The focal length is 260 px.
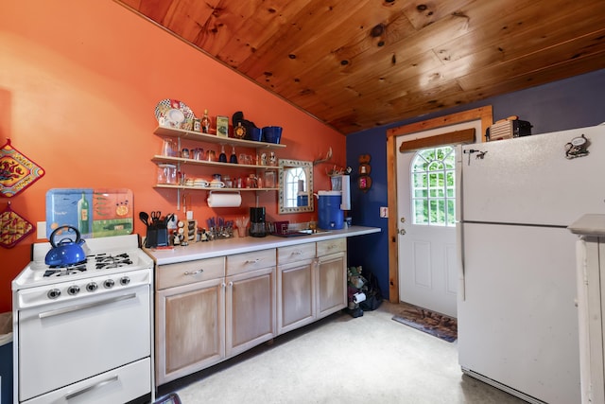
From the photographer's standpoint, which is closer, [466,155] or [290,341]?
[466,155]

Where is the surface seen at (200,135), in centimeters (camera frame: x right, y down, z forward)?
(-89, -58, 229)

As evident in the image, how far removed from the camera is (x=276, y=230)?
110 inches

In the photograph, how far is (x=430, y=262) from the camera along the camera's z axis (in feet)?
9.62

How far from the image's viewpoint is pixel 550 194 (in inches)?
59.6

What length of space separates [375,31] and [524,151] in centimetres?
131

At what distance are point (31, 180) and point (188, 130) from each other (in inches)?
43.8

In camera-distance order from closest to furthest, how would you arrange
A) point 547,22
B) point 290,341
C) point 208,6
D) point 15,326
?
point 15,326
point 547,22
point 208,6
point 290,341

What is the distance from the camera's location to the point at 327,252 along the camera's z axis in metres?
2.68

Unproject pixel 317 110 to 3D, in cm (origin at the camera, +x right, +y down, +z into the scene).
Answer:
(18, -113, 321)

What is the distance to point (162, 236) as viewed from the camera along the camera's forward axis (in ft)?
6.98

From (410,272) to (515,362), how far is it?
4.81 ft

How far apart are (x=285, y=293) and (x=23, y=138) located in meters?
2.24

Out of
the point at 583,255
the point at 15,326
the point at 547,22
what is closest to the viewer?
the point at 583,255

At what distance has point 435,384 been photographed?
184 cm

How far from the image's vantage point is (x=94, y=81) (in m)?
2.03

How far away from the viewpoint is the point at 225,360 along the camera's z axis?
81.0 inches

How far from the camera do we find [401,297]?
3.20 meters

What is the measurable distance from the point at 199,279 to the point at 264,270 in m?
0.53

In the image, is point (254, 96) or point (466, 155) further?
point (254, 96)

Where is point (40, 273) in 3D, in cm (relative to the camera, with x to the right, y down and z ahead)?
(-152, 42, 151)

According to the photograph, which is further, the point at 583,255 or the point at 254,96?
the point at 254,96

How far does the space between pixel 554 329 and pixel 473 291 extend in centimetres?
43
